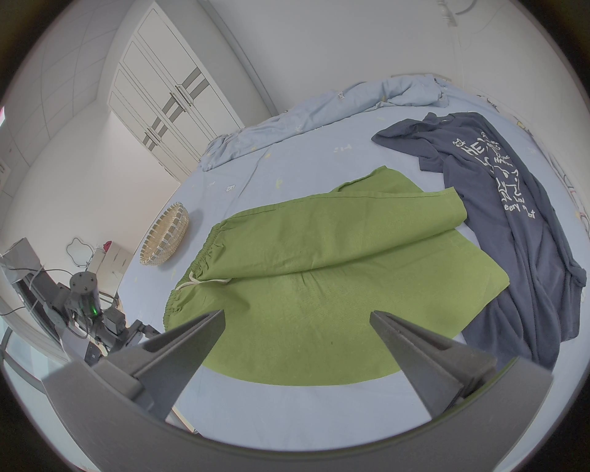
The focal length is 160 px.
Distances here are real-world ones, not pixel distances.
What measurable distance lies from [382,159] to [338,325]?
0.338 meters

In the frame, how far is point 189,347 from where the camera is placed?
54 millimetres

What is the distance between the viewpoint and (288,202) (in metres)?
0.313

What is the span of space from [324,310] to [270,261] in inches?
4.09

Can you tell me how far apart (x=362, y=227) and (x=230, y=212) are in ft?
1.195

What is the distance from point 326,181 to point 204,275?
318 millimetres

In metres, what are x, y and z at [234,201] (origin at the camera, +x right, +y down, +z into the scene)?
(-0.184, -0.107, 0.465)

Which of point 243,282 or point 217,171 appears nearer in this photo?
point 243,282

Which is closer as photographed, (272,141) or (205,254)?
(205,254)

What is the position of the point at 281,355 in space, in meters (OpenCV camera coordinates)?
(-0.017, 0.147, 0.168)

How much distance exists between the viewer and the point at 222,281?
0.883 feet

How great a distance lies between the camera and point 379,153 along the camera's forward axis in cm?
32.2

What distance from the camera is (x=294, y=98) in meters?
1.229

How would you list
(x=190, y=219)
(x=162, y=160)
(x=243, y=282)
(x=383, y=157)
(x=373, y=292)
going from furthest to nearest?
1. (x=162, y=160)
2. (x=190, y=219)
3. (x=383, y=157)
4. (x=243, y=282)
5. (x=373, y=292)

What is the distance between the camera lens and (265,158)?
56.8 cm

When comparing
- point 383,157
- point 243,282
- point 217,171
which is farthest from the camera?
point 217,171

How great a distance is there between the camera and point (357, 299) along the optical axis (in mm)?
178

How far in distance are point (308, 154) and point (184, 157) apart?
1.850 meters

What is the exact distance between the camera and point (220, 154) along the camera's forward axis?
0.850 meters

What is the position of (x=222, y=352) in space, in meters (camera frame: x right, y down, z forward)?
(-0.099, 0.159, 0.176)

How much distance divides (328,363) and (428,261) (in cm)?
17.5

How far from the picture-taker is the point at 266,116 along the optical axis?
133.9 centimetres

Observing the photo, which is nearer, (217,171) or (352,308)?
(352,308)
